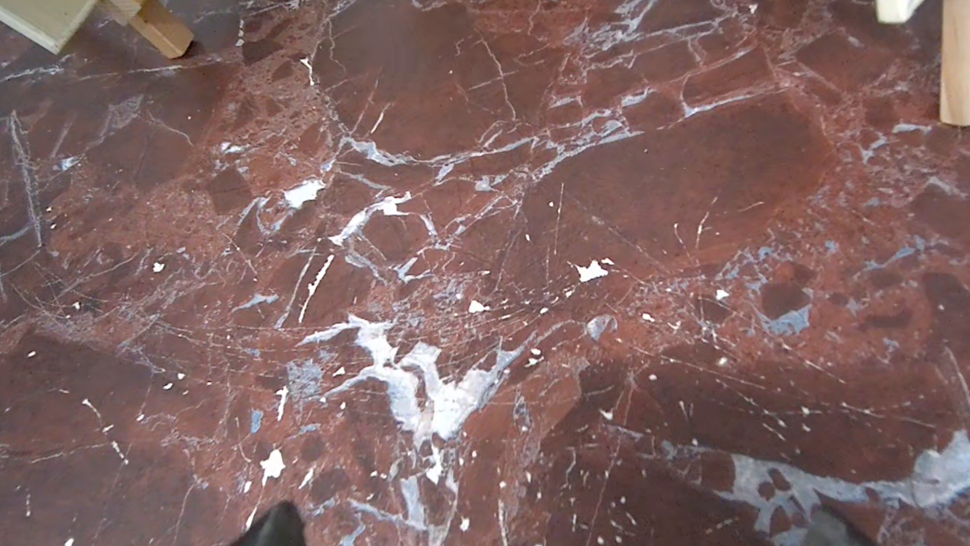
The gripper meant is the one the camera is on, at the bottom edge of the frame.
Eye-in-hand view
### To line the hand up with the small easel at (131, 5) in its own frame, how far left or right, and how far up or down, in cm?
25.3 left, 5.4 up

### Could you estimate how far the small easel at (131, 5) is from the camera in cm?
31.9

